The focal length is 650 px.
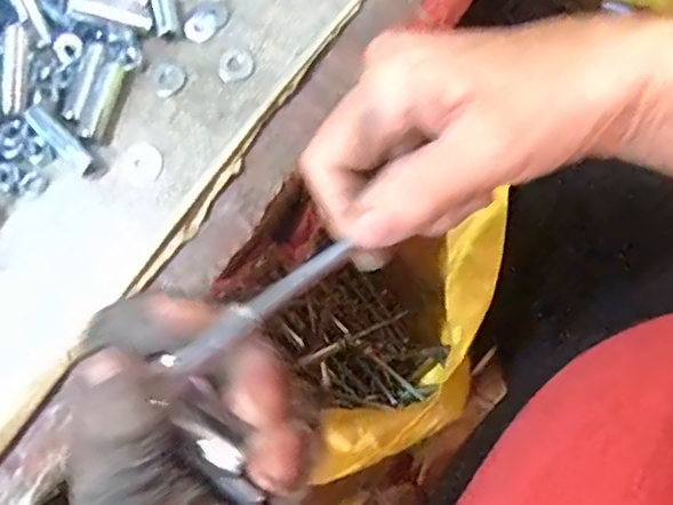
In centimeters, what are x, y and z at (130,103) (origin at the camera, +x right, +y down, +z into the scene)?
(-10.5, -7.6, 33.2)

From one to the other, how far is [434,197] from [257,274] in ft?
0.449

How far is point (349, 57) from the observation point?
1.129 ft

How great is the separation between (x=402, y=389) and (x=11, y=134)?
0.400 meters

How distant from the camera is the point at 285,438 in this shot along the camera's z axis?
22.9cm

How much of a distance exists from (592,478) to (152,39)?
0.291 meters

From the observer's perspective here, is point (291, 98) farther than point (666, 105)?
Yes

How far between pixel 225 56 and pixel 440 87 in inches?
6.19

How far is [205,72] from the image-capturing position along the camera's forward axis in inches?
13.27

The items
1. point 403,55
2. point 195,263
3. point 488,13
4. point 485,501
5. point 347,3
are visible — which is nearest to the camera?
point 403,55

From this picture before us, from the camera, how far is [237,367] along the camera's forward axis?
22.4 centimetres

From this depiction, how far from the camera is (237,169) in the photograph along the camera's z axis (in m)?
0.324

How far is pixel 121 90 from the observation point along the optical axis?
1.094ft

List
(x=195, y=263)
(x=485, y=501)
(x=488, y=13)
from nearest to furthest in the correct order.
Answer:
(x=485, y=501) → (x=195, y=263) → (x=488, y=13)

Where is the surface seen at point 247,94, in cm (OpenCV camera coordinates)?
(-4.6, -8.1, 33.5)

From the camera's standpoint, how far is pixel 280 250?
0.348 metres

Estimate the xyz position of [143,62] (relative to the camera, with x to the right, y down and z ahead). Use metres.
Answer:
(-0.101, -0.099, 0.340)

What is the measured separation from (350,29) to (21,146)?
0.178m

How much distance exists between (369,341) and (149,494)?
0.418 metres

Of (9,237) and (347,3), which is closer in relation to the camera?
(9,237)

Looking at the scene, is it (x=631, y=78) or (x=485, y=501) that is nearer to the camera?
(x=631, y=78)

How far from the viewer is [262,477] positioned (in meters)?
0.226

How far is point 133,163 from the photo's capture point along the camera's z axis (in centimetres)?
32.3
